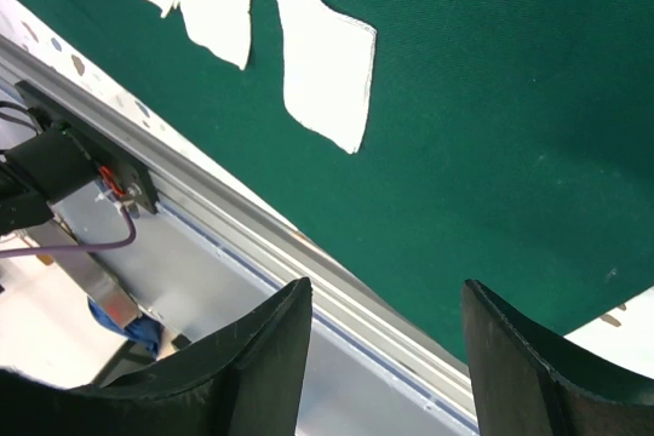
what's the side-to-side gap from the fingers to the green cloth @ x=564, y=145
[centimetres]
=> Right 6.3 centimetres.
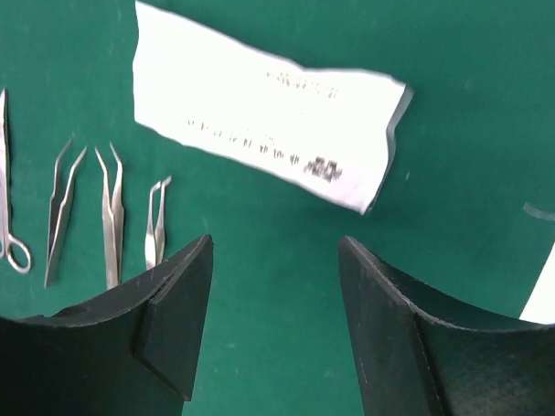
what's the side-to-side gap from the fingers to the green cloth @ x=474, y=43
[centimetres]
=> Right 7.4 centimetres.
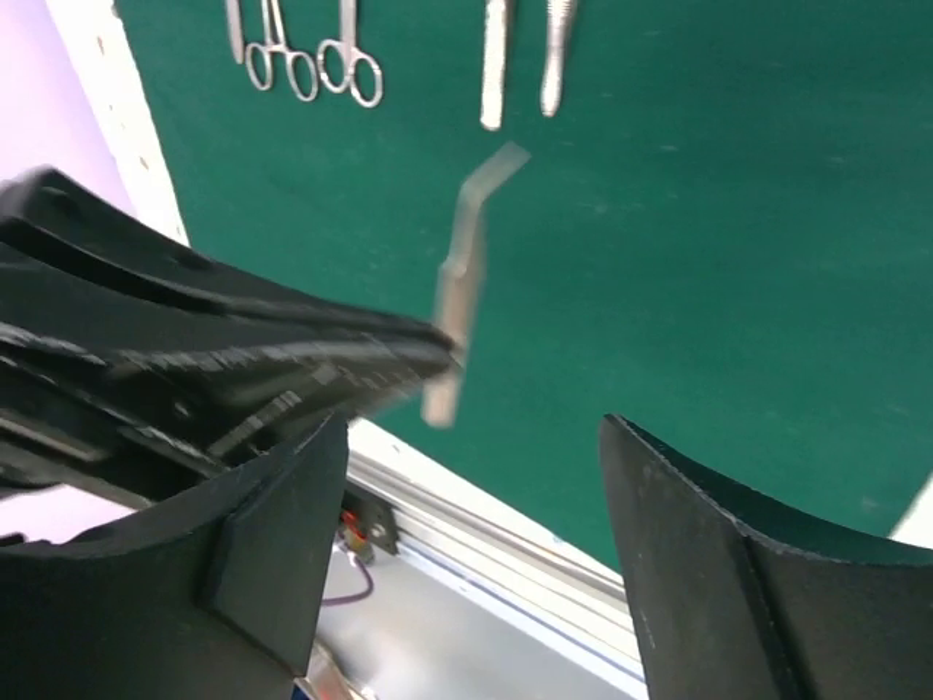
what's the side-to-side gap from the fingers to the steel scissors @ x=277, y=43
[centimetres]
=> Left 12.5 centimetres.
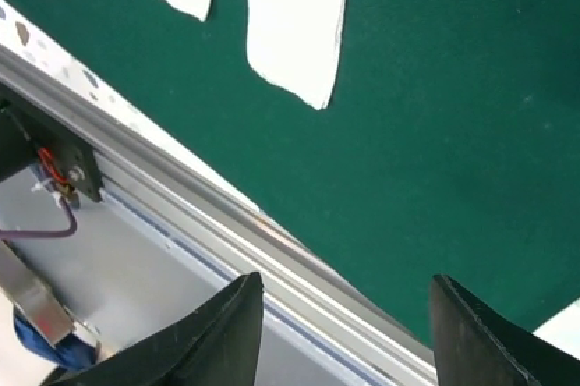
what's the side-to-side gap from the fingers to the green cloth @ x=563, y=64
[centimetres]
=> Right 6.9 centimetres.
